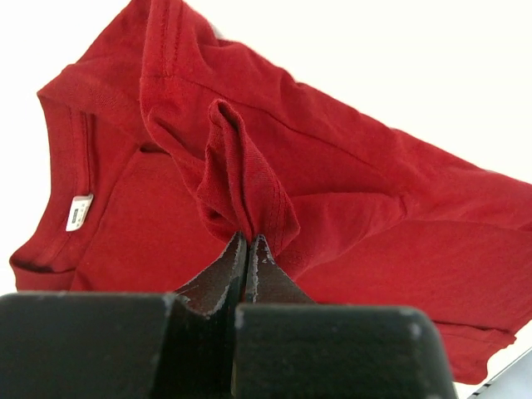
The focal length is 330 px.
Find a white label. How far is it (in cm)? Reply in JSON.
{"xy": [80, 205], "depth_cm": 24.1}
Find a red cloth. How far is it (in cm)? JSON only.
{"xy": [196, 143], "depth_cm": 21.5}
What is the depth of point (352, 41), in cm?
23.4
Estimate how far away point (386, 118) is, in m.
0.27
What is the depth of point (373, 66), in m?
0.25
